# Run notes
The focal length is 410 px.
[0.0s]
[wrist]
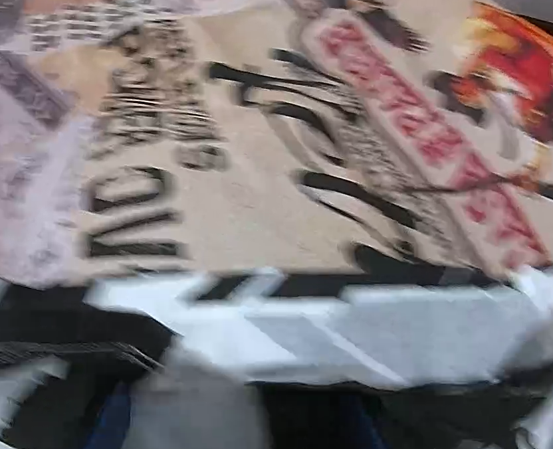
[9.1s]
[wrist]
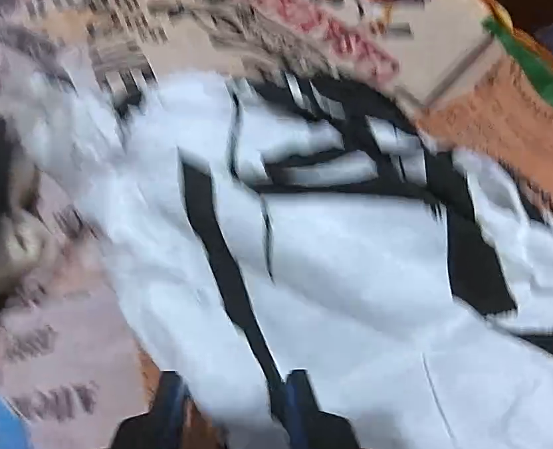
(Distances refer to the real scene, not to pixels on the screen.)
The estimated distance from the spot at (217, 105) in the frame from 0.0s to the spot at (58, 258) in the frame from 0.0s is 167mm.
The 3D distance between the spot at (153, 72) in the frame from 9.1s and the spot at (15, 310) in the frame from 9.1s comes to 191mm.
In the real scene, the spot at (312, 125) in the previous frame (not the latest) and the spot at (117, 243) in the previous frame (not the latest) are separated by 147mm, point to point.
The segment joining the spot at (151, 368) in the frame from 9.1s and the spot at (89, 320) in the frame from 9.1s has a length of 45mm.
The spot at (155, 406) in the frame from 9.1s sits 93mm from the camera.
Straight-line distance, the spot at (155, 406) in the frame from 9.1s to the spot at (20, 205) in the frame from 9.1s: 188mm.
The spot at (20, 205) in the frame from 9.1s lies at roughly 217mm from the camera.
